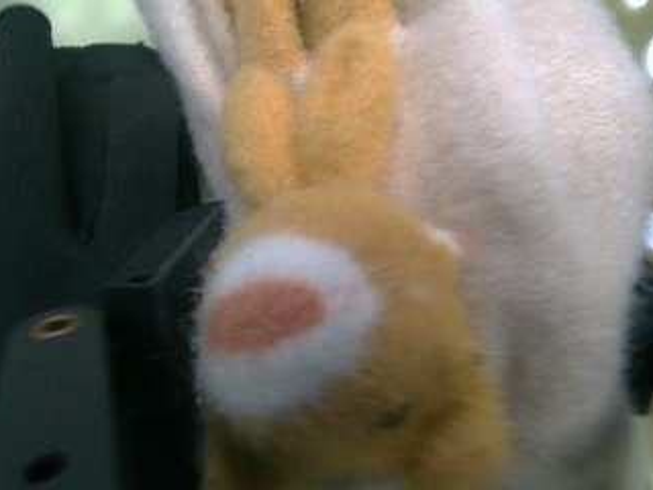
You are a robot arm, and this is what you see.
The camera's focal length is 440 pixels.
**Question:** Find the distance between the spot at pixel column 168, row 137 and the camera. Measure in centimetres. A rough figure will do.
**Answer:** About 10cm from the camera.

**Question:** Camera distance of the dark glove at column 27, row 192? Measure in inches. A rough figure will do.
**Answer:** About 4in from the camera.

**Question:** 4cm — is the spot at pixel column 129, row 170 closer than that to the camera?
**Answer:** Nope

